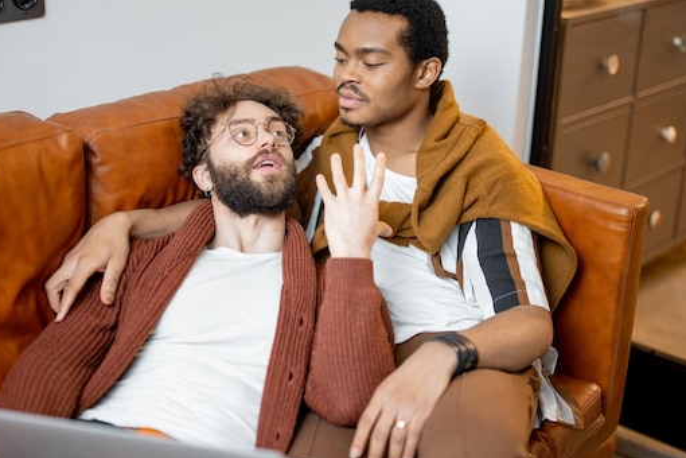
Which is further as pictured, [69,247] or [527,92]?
[527,92]

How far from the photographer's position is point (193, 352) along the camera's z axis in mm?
1768

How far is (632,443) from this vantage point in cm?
268

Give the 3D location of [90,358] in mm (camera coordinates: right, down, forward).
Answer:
(-445, 229, 1747)

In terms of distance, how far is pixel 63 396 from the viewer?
1.66 meters

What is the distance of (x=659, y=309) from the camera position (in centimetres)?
275

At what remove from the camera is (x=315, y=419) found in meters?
1.74

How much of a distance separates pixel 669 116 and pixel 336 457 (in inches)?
58.6

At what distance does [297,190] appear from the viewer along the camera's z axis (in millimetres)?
2162

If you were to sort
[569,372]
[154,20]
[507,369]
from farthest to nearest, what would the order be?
[154,20]
[569,372]
[507,369]

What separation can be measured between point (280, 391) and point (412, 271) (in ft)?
1.47

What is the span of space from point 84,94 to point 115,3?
0.24m

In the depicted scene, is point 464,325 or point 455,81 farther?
point 455,81

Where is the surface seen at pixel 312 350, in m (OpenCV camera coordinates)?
(-0.05, 0.22, 1.76)

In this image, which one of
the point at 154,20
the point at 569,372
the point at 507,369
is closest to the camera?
the point at 507,369

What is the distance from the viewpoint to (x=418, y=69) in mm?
2064

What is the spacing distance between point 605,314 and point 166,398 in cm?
91

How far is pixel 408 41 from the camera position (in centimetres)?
203

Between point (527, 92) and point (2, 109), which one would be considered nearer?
point (2, 109)

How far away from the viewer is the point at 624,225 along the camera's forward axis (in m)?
1.96

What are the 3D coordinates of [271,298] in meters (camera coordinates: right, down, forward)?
(-0.13, 0.13, 1.84)

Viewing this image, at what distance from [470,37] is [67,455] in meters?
1.91

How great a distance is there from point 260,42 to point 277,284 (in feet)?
3.79
